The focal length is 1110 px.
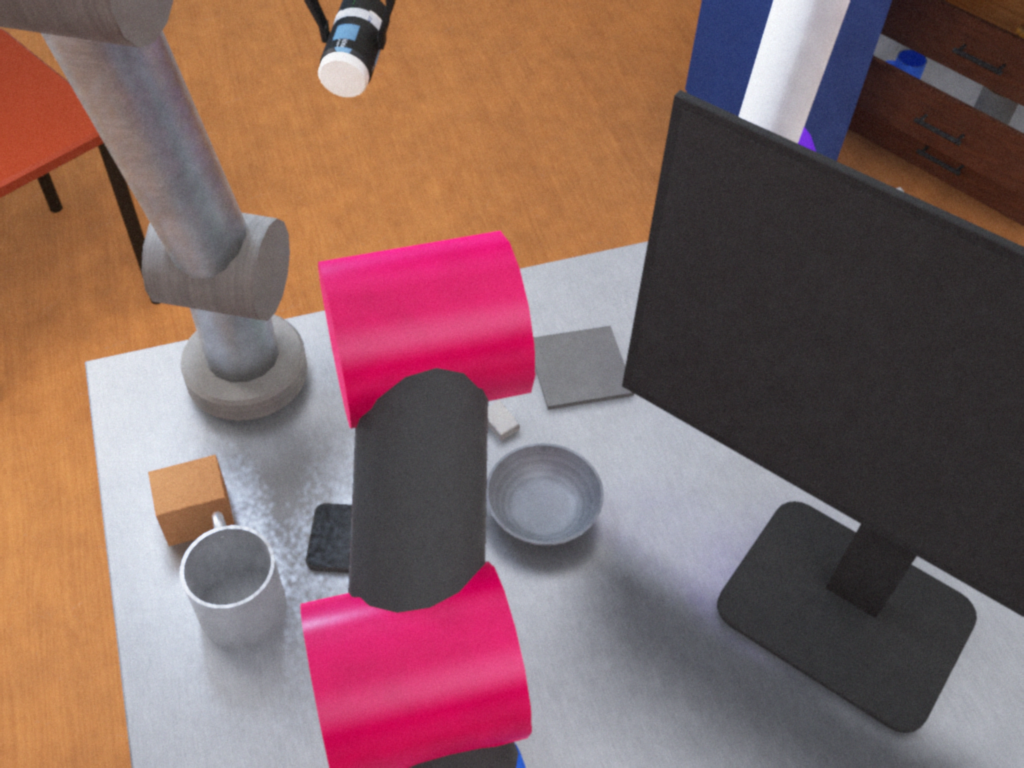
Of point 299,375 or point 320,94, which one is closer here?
point 299,375

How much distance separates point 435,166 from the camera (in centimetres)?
258.1

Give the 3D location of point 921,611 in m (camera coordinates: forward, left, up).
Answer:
(1.095, -0.406, -0.225)

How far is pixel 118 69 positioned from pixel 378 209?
1696mm

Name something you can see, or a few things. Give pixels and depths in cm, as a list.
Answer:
- mug [232, 579]: 110.0 cm
- jar [352, 47]: 140.7 cm

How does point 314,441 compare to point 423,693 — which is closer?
point 423,693

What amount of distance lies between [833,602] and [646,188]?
1605mm

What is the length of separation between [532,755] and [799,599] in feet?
1.013

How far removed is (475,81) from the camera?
277.9 cm

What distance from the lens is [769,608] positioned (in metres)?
1.092

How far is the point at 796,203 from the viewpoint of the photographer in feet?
2.621

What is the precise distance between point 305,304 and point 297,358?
1100 millimetres

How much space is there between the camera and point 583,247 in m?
2.435

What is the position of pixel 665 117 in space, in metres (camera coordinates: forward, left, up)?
(2.716, -0.377, 0.654)

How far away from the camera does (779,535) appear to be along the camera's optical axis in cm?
114.3

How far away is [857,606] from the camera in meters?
1.095

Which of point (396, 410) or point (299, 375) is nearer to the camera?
point (396, 410)

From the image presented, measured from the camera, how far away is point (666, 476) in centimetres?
119.5
